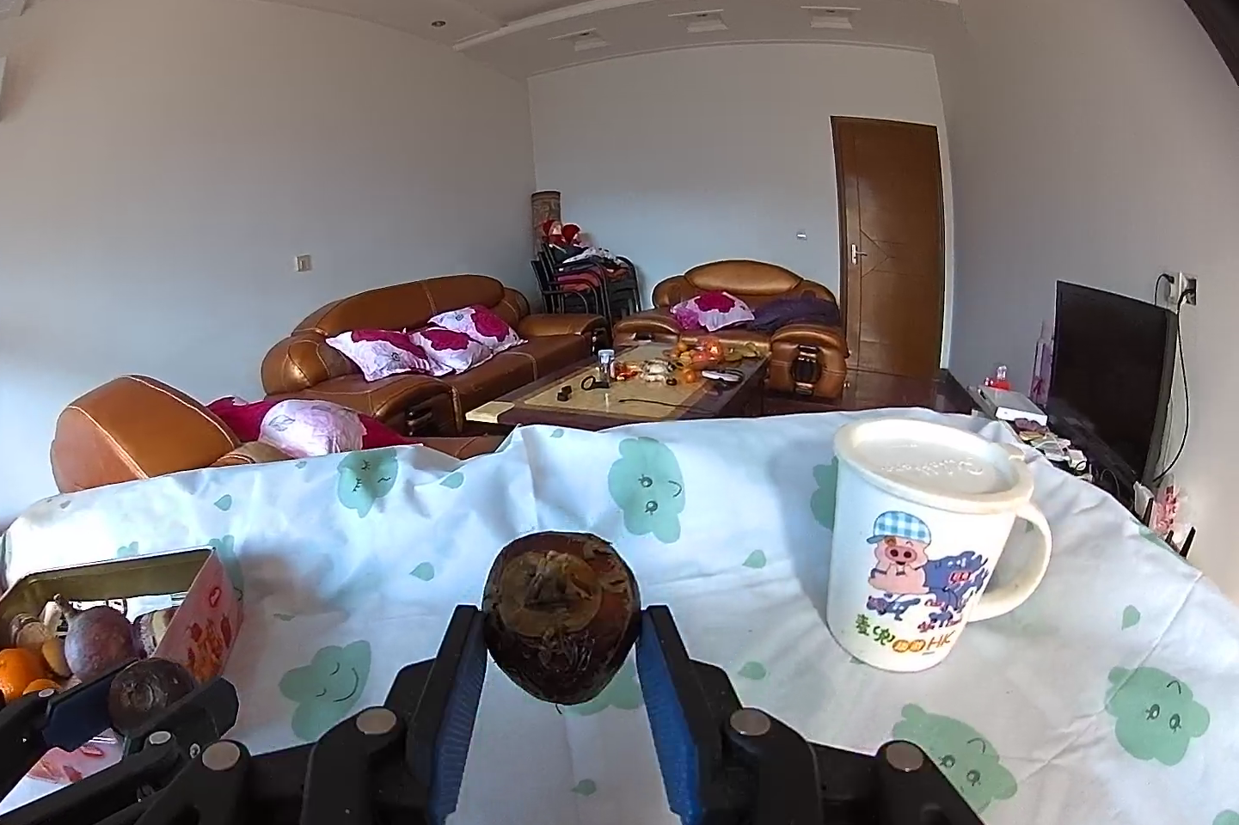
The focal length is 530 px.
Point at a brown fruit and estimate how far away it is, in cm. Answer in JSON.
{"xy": [562, 604], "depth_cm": 11.4}
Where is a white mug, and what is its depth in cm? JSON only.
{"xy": [930, 499], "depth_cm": 16.0}
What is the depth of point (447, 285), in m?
3.23
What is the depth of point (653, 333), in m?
3.40
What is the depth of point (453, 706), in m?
0.08
